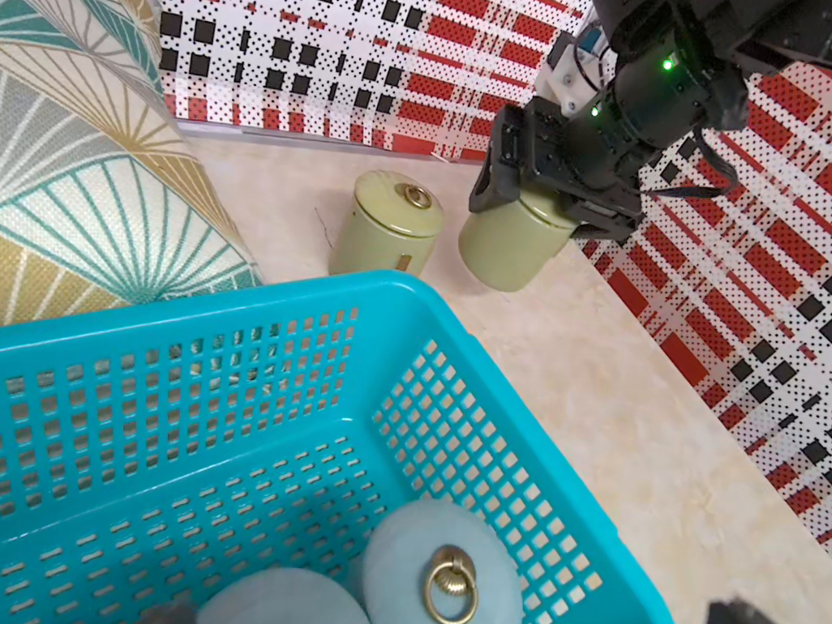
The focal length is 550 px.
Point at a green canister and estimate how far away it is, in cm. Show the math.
Pixel: (392, 226)
Endpoints: (348, 217), (433, 247)
Apparent size = sqrt((433 - 348)^2 + (247 - 217)^2) = 90 px
Physical size ≈ 7.2 cm
Distance from the camera = focal length * physical size / apparent size = 550 * 7.2 / 90 = 44.0 cm
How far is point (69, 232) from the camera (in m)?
0.24
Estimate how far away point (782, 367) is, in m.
0.63
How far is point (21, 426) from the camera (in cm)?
24.0
